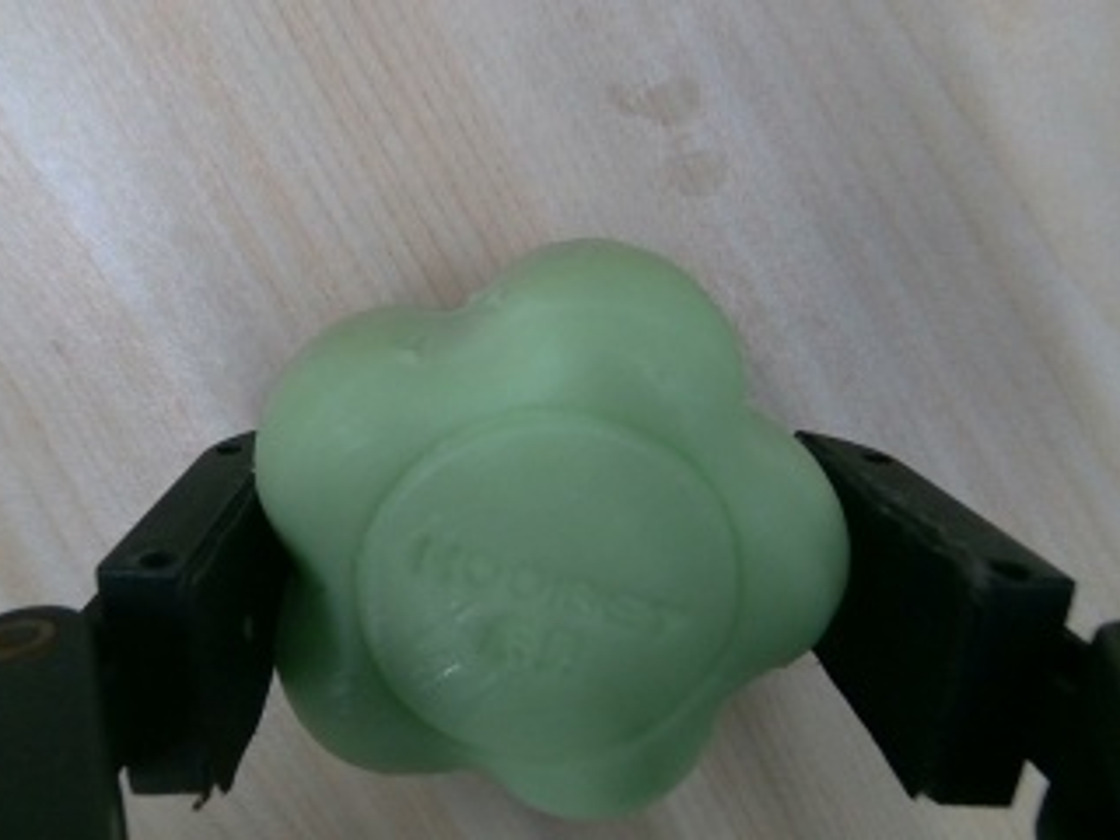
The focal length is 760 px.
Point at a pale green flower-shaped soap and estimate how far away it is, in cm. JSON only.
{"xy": [561, 526], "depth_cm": 6.2}
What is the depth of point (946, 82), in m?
0.105
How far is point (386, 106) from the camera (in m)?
0.105
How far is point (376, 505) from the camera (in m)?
0.066
